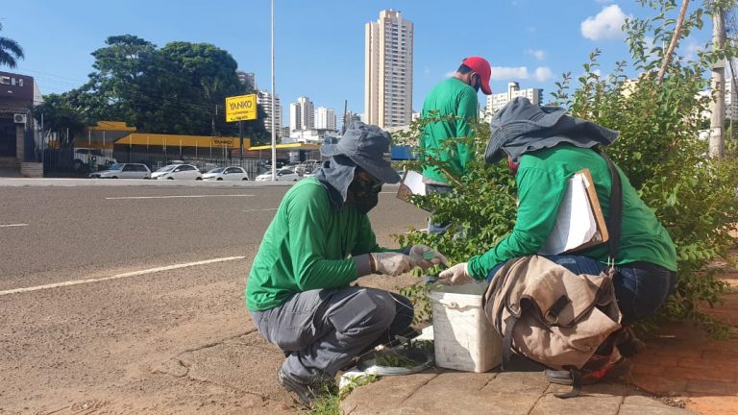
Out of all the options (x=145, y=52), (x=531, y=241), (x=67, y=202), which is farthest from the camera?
(x=145, y=52)

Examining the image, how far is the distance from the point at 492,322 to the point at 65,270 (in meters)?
5.41

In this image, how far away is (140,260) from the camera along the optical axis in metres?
7.16

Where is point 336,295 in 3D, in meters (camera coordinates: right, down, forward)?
(-0.15, 0.42, 2.95)

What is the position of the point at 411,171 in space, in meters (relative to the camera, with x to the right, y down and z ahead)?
(0.25, -0.21, 3.61)

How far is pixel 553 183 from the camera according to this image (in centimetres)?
249

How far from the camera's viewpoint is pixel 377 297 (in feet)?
9.75

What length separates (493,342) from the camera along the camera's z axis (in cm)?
291

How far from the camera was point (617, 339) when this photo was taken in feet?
8.93

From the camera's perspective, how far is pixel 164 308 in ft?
16.4

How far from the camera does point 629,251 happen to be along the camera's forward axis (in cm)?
254

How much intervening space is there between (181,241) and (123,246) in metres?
0.79

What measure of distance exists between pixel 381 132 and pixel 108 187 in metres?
16.5

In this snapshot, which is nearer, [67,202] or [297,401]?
[297,401]

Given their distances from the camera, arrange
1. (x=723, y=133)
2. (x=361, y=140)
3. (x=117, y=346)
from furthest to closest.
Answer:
(x=723, y=133), (x=117, y=346), (x=361, y=140)

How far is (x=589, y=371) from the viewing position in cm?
261

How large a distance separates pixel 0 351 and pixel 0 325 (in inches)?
24.9

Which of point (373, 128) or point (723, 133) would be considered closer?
point (373, 128)

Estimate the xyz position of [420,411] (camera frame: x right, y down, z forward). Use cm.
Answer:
(20, 79, 240)

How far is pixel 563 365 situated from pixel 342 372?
3.75 ft

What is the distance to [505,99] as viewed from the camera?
188 inches

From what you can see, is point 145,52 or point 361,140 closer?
point 361,140

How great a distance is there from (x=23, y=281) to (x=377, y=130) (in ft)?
14.9
